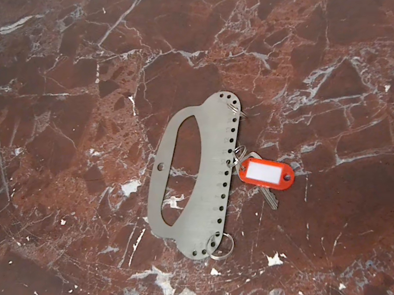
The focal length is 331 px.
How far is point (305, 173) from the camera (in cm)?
27.8
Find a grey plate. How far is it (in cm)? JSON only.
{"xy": [211, 184], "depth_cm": 29.7}
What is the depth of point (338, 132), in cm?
28.3
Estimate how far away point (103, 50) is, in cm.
41.9
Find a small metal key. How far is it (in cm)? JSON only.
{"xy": [268, 199], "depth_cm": 27.8}
